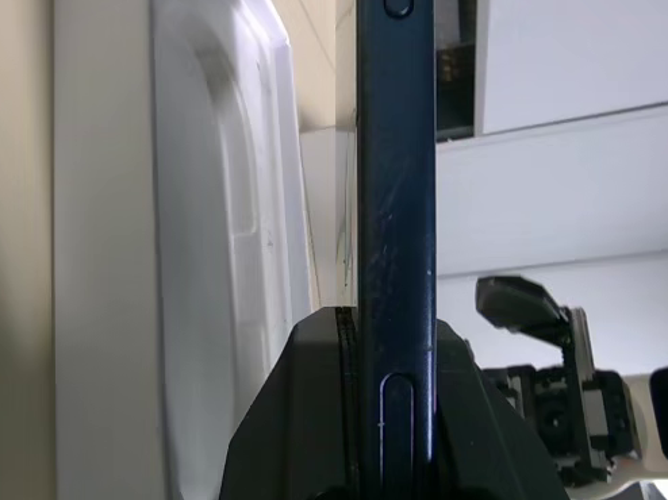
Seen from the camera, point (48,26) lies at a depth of 10 cm.
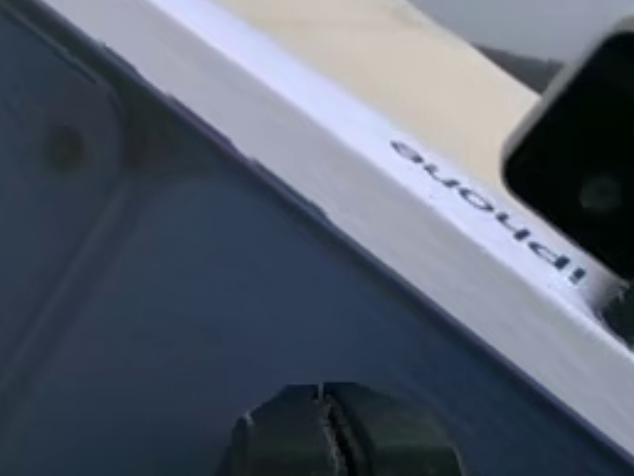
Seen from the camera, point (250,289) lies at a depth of 12 cm.
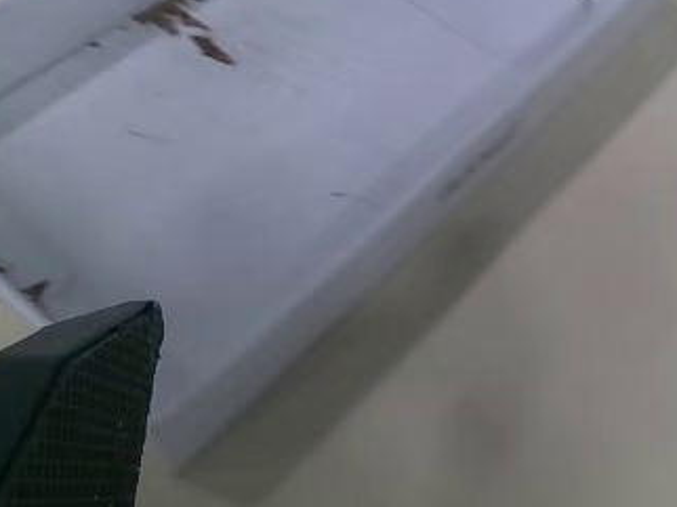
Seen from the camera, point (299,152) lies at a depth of 21 cm.
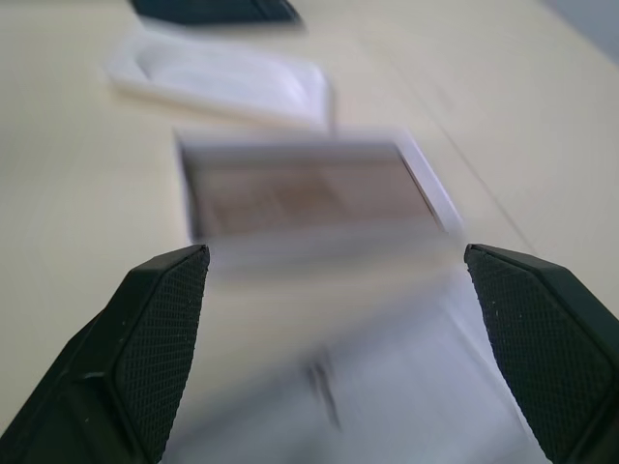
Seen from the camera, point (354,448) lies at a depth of 17 cm.
